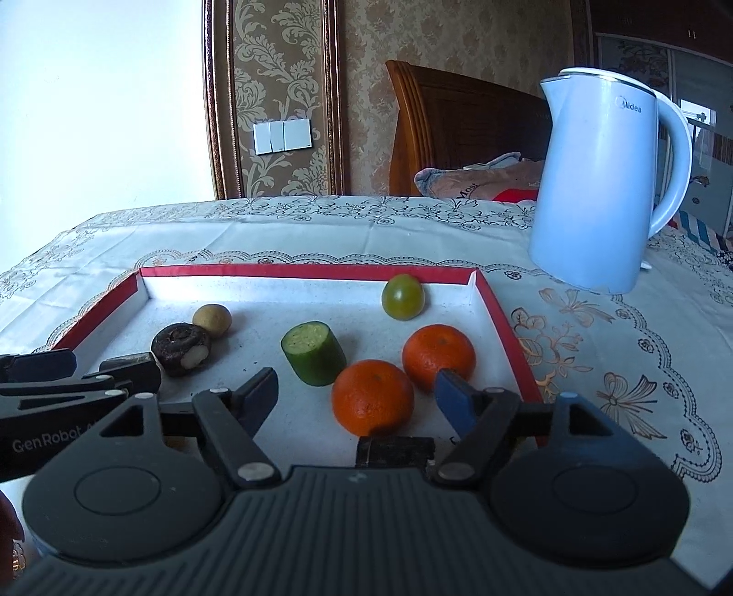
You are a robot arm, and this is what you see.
Operator: Let me know the depth of the surface at (x=308, y=136). (in millimetres) No need to be exact. Digits only.
Robot: 946
Operator: Which one is deeper in the image, the surface at (x=167, y=150) or the surface at (x=362, y=308)?
Robot: surface at (x=167, y=150)
Operator: So which is further, the surface at (x=133, y=344) or the surface at (x=240, y=130)?
Robot: surface at (x=240, y=130)
Operator: what is distance of the surface at (x=222, y=313) to the camera
(in millimetres) No need to be exact. Digits only.
Robot: 247
